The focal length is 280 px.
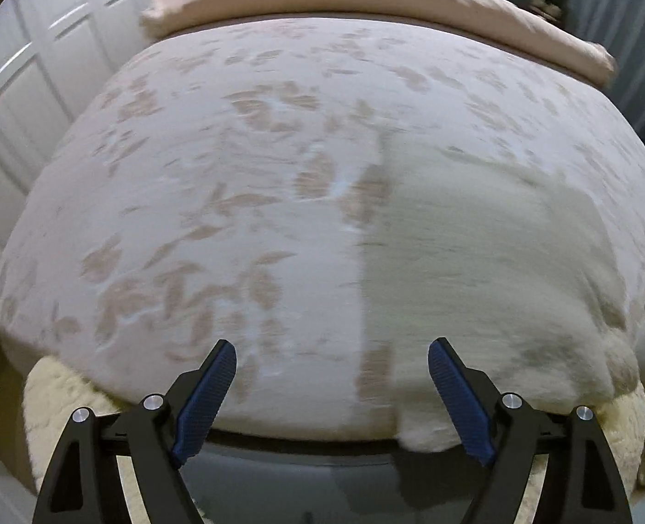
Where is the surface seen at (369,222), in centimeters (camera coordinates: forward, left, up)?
(25.5, -4.3, 3.6)

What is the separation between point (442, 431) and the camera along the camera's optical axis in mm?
176

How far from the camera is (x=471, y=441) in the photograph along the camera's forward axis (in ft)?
0.22

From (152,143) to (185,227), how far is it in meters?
0.18

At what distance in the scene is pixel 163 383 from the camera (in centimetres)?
19.6

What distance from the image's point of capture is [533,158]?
0.986 feet

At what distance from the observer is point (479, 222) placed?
0.25 metres

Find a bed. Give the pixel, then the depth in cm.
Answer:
(237,189), 27.6 cm

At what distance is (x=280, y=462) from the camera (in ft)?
0.60

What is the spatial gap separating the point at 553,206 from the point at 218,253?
390mm

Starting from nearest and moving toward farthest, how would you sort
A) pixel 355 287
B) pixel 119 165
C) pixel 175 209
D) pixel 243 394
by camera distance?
pixel 243 394
pixel 355 287
pixel 175 209
pixel 119 165

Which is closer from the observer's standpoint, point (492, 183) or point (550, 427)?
point (550, 427)

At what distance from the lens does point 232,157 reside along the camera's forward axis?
0.30 metres

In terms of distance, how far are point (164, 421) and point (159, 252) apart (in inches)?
8.68

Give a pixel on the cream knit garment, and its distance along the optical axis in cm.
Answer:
[491,273], 22.9 cm

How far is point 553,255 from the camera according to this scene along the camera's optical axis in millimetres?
234

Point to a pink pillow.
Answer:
(377, 1)

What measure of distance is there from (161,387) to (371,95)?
1.405 ft

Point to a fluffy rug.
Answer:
[54,402]

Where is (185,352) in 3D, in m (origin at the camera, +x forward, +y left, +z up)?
(0.208, 0.115, -0.075)

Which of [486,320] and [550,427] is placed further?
[486,320]
